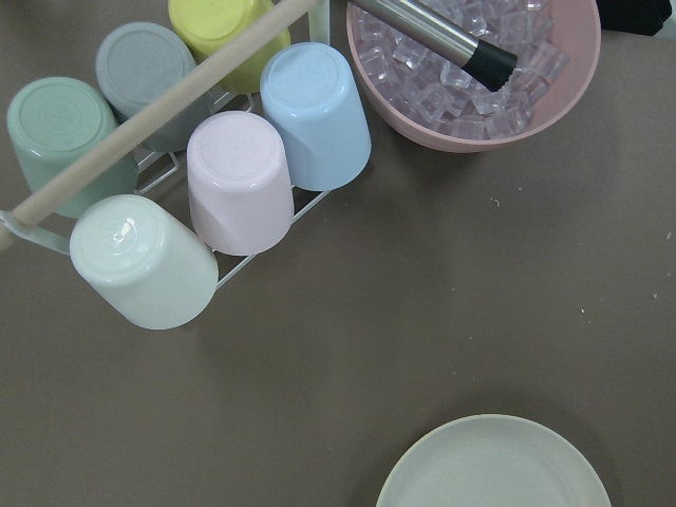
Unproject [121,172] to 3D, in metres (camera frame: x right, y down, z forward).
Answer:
(-0.147, -0.057, 0.334)

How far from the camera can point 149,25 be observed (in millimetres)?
295

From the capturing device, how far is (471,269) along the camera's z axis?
0.447 metres

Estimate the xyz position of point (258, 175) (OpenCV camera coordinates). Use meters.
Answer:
(-0.047, -0.047, 0.285)

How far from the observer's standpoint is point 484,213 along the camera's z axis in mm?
455

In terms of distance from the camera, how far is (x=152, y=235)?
27.6 cm

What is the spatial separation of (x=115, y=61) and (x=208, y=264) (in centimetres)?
13.6

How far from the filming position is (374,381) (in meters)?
0.429

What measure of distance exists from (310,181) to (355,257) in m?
0.114

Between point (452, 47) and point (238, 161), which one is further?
point (452, 47)

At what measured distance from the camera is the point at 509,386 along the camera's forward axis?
0.433 m

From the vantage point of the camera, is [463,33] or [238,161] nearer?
[238,161]

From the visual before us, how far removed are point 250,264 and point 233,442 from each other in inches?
6.00

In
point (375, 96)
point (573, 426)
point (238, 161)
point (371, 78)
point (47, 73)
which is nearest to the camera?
point (238, 161)

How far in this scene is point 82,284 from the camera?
0.431 m

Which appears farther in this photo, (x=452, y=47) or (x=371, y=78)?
(x=371, y=78)

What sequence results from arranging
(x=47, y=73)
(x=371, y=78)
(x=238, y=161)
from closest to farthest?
(x=238, y=161) < (x=371, y=78) < (x=47, y=73)

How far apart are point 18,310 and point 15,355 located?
3.9 cm

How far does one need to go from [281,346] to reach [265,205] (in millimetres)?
168

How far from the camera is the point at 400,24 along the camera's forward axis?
36.7 centimetres

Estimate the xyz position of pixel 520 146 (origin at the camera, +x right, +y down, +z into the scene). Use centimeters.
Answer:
(17.2, -10.4, 46.5)

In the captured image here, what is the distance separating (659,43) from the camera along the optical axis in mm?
487

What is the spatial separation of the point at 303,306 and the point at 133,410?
6.62 inches
